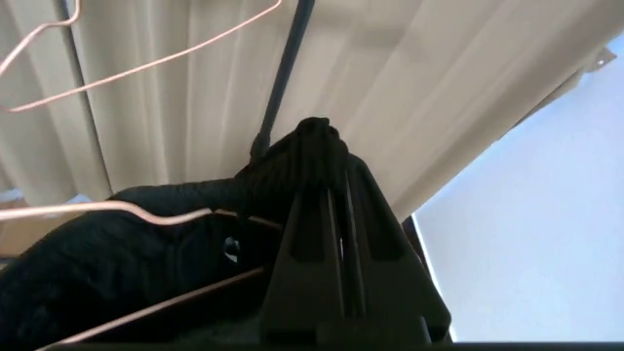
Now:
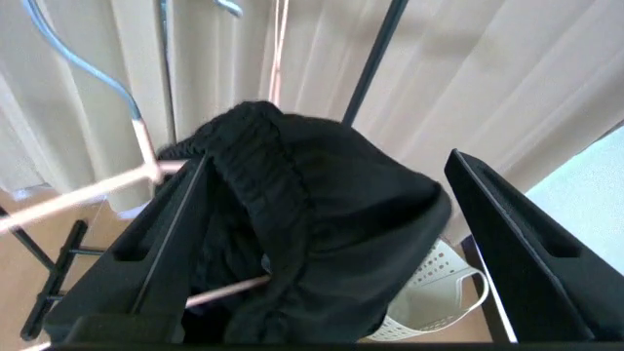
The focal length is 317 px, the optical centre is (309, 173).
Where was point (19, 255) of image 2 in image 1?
out of view
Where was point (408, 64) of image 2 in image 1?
[339, 55]
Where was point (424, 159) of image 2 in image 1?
[363, 147]
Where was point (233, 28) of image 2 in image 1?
[149, 14]
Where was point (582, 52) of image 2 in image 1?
[497, 46]
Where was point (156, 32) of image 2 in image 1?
[56, 16]
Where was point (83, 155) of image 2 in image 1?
out of view
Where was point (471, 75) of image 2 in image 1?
[400, 66]
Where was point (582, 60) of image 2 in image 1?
[498, 54]
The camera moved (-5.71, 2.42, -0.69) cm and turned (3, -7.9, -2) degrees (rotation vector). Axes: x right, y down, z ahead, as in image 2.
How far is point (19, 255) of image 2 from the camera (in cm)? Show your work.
Match in image 1: out of view, so can't triangulate
Depth ≈ 103.5 cm
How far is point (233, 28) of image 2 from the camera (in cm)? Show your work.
Match in image 1: (149, 14)
Lens distortion: small
With the camera's turn undone = (149, 14) rotated by (-3, 7.9, 2) degrees = (208, 38)
Parallax in x = 208 − 233 = -25 px
Pixels from centre = 208 − 309 = -101 px
Depth = (focal length × move right − pixels from centre × move ahead) / parallax = (317 × (-5.71) − (-101) × (-0.69)) / (-25) = (-1810.07 − 69.69) / (-25) = -1879.76 / (-25) = 75.2 cm
